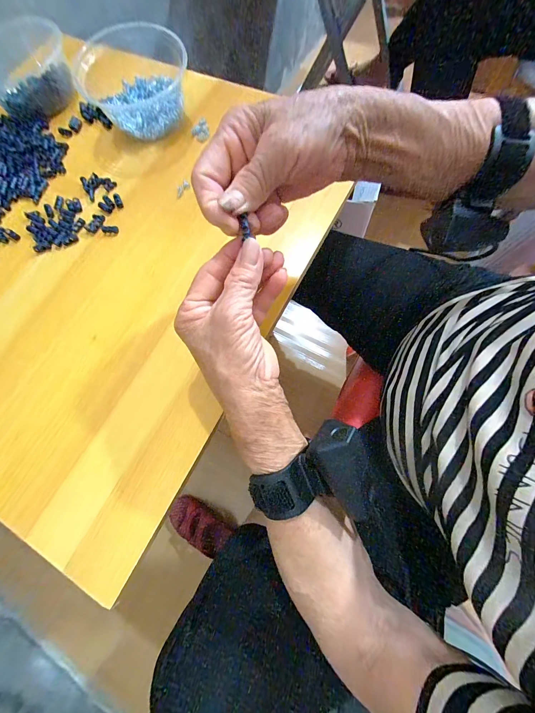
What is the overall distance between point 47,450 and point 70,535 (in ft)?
0.276

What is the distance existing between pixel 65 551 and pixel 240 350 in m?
0.242

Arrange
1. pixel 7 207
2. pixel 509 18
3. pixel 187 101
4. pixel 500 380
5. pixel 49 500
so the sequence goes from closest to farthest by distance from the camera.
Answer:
pixel 500 380 < pixel 49 500 < pixel 7 207 < pixel 187 101 < pixel 509 18

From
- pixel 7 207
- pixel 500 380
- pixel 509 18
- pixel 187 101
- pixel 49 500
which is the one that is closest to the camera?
pixel 500 380

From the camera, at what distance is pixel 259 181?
18.1 centimetres

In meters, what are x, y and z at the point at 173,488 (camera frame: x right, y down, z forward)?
(-0.085, 0.120, 0.248)

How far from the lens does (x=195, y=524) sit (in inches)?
26.68

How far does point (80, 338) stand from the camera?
0.988 ft

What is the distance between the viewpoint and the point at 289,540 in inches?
8.03

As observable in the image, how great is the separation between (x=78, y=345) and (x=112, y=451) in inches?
4.83

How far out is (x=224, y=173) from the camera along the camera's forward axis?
0.609 feet

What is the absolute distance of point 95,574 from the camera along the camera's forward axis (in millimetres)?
232

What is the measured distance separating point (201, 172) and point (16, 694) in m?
0.972

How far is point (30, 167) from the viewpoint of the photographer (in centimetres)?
37.1

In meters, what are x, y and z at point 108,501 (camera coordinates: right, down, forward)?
(-0.148, 0.135, 0.254)

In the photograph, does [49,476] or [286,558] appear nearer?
[286,558]

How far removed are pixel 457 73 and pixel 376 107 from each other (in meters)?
1.047

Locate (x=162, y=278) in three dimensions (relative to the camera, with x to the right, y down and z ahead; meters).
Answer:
(-0.121, -0.091, 0.317)

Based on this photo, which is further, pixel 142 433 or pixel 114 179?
pixel 114 179

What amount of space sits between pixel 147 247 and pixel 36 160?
22.2 centimetres

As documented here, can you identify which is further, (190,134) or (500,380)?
(190,134)

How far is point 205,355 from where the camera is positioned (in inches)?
7.54

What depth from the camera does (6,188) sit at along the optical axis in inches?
14.17
